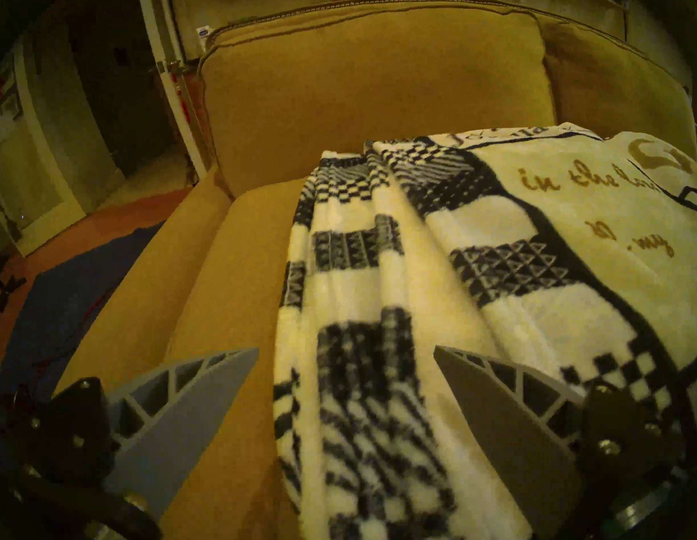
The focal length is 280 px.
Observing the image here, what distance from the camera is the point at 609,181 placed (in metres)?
0.229

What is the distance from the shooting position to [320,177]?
303mm

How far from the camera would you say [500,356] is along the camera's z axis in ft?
0.423

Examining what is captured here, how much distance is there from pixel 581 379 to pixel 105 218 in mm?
2870

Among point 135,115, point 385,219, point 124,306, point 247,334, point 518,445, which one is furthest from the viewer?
point 135,115

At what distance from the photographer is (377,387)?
0.434ft

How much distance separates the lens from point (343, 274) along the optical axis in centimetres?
19.0

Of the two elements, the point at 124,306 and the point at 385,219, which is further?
the point at 124,306

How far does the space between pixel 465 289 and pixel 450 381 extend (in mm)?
74

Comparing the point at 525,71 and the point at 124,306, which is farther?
the point at 525,71

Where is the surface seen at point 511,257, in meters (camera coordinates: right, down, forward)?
(0.102, -0.008, 0.168)

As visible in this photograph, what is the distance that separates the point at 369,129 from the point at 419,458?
434 mm

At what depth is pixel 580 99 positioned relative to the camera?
1.454ft

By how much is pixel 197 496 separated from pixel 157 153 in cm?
384.4

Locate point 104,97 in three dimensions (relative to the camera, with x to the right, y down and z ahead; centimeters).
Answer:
(-251.7, -179.6, 222.1)

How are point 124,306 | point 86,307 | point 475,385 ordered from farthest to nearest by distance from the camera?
point 86,307
point 124,306
point 475,385

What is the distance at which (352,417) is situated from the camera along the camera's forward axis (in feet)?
0.404

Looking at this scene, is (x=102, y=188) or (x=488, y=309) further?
(x=102, y=188)

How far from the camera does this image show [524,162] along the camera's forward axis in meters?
0.249

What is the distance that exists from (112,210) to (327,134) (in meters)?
2.618

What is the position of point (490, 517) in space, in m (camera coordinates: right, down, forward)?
(0.050, 0.086, 0.078)

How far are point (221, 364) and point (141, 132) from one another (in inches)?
151.12

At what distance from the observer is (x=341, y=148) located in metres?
0.430
